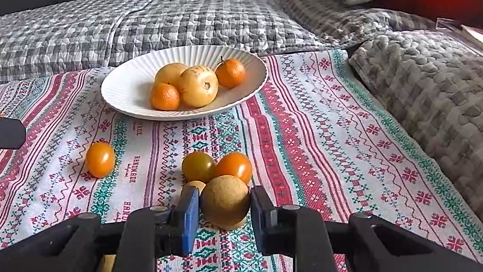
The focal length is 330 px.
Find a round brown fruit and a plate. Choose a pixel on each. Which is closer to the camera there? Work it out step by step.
Round brown fruit: pixel (225, 202), depth ≈ 13.6 cm
Plate: pixel (126, 88), depth ≈ 42.4 cm
Compare the depths: 13.6 < 42.4
Closer to the camera: round brown fruit
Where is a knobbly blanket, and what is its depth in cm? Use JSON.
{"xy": [468, 119], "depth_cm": 27.5}
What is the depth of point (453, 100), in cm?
30.4
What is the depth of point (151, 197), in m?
0.284
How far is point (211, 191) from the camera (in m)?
0.140
